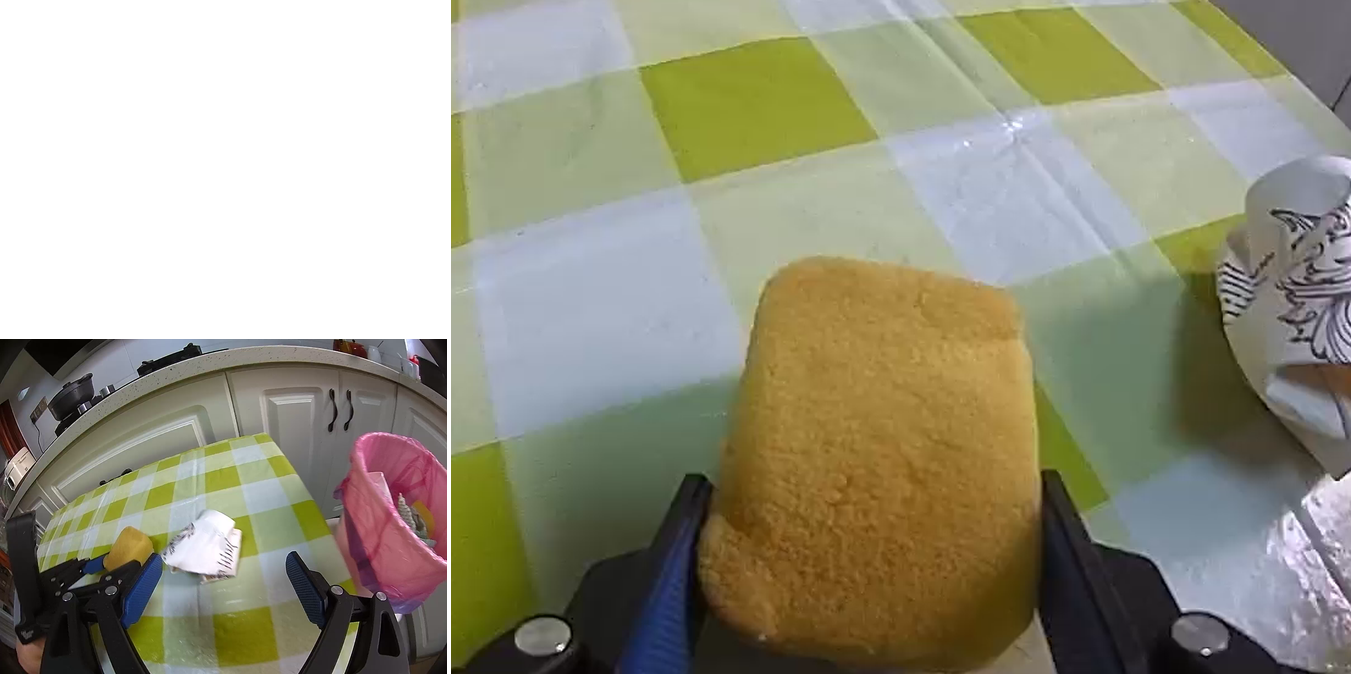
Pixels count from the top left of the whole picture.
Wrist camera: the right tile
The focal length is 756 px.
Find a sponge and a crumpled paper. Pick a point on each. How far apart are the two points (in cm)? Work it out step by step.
Sponge: pixel (884, 470), depth ≈ 10.9 cm
Crumpled paper: pixel (1329, 305), depth ≈ 12.4 cm
Offset across the image ≈ 8.8 cm
Depth offset = 12.4 - 10.9 = 1.5 cm
Distance = √(offset across the image² + depth offset²) = √(8.8² + 1.5²) = 8.9 cm
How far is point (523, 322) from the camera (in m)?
0.157
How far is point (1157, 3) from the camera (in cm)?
29.3
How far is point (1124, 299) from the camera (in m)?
0.184
